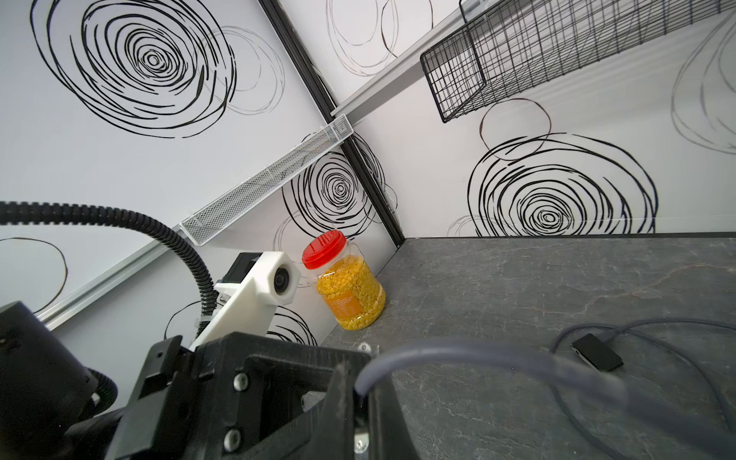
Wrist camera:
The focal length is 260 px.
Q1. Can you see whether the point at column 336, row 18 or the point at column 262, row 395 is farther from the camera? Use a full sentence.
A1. Comparing how far the point at column 336, row 18 and the point at column 262, row 395 are from the camera, the farther is the point at column 336, row 18.

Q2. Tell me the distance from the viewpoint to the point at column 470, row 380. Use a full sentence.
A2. The point at column 470, row 380 has a depth from the camera of 37.9 centimetres.

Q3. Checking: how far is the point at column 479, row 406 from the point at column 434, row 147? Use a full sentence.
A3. The distance of the point at column 479, row 406 from the point at column 434, row 147 is about 50.3 centimetres.

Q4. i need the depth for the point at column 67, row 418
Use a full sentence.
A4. The distance from the camera to the point at column 67, row 418 is 13.0 centimetres.

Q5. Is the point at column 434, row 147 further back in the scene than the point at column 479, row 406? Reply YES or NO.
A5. YES

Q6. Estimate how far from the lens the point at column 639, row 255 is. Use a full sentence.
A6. Along the camera's viewing axis, the point at column 639, row 255 is 39.2 centimetres out.

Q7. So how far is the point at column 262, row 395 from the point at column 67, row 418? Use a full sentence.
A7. A string stretched from the point at column 262, row 395 to the point at column 67, row 418 would measure 9.7 centimetres.

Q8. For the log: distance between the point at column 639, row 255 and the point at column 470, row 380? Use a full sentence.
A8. Between the point at column 639, row 255 and the point at column 470, row 380, the distance is 31.5 centimetres.

